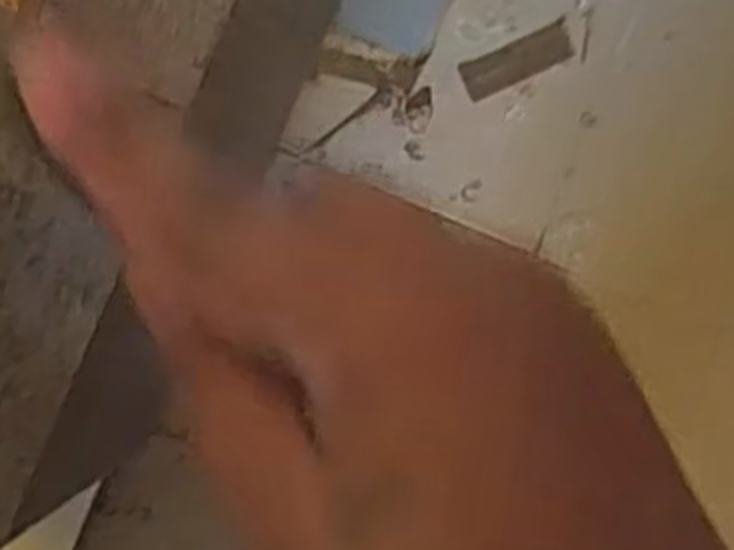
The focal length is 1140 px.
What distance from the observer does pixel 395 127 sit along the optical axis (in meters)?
1.162

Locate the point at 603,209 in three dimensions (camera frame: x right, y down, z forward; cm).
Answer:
(24.7, -6.9, 120.5)

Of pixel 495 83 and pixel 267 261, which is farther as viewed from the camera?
pixel 495 83

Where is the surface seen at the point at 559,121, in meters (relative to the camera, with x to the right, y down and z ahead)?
(0.198, -0.159, 1.186)

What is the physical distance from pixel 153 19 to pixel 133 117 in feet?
0.605

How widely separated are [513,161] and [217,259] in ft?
3.335

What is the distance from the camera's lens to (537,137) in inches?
46.71

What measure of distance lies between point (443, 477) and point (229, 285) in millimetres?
48

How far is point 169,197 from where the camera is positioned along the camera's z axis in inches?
7.77

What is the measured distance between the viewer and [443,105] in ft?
3.826

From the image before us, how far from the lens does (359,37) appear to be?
1.149m

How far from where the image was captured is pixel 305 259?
190 mm

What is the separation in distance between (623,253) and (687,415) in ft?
0.627

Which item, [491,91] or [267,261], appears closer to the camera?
[267,261]

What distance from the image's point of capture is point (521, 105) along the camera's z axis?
1.175m

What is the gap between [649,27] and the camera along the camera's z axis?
3.858 ft

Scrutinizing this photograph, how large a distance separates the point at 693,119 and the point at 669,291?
0.180m

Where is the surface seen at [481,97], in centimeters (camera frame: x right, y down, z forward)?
(11.6, -18.1, 116.9)

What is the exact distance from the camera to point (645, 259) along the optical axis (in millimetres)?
1210

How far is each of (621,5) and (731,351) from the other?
1.244ft

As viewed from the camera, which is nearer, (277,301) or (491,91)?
(277,301)
